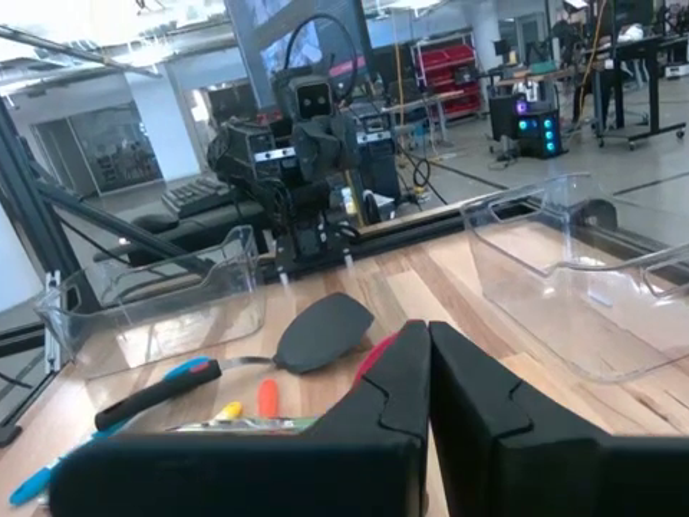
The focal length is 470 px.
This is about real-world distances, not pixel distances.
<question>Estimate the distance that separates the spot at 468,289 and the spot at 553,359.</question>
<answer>7.1 inches.</answer>
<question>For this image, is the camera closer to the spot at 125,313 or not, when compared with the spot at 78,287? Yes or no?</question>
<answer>Yes.</answer>
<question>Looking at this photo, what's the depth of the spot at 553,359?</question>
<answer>15.8 inches.</answer>
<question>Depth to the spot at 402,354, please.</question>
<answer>3.2 inches.</answer>
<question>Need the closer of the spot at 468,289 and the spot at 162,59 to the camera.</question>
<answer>The spot at 468,289.</answer>
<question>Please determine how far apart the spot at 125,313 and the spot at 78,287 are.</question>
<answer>6.1 inches.</answer>
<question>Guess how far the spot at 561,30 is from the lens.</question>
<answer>174.2 inches.</answer>
